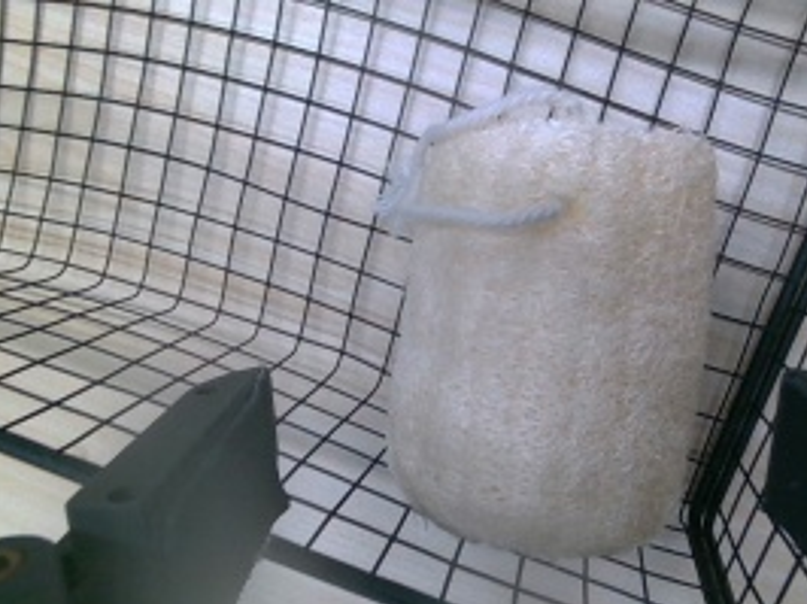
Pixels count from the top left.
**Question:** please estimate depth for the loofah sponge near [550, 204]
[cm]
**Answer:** roughly 11.1 cm

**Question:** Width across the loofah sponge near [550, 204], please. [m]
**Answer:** roughly 0.057 m

